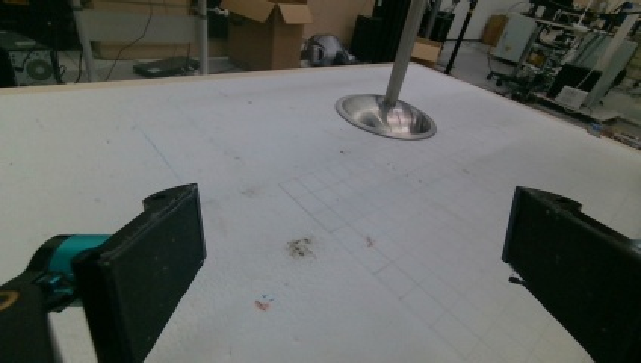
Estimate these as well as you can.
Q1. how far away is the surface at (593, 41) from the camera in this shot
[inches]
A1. 122.5 inches

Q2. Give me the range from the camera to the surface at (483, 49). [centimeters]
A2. 432.2 centimeters

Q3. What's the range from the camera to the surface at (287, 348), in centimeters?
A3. 17.7 centimeters

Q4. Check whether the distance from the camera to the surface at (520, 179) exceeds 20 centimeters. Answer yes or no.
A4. yes

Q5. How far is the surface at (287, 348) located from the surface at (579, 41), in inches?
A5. 167.3 inches

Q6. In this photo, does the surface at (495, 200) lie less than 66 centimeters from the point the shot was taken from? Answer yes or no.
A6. yes

